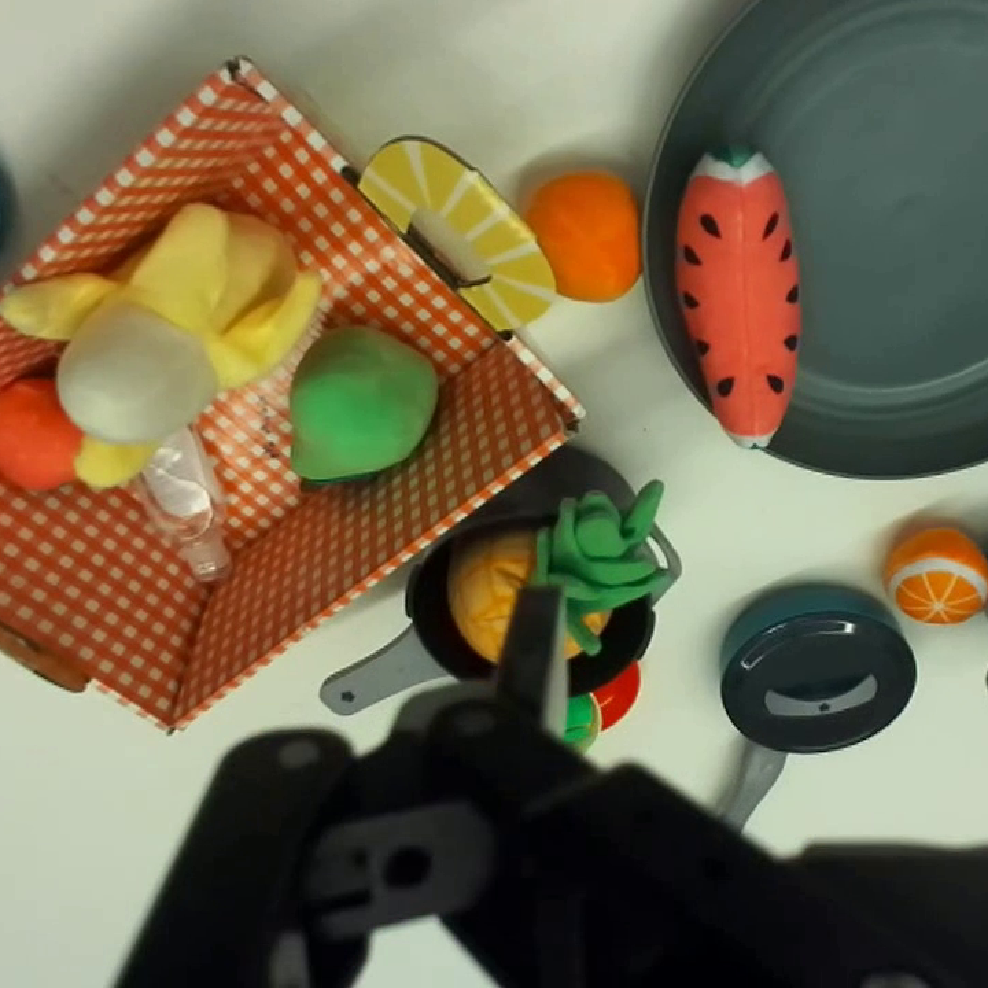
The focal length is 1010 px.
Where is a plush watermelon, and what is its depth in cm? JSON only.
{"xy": [744, 294], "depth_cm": 42.7}
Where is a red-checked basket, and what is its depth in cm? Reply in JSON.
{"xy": [357, 534], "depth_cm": 46.7}
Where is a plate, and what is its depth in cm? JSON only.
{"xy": [973, 180], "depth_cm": 45.7}
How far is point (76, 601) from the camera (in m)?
0.47
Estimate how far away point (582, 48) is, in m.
0.42
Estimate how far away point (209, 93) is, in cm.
33.3
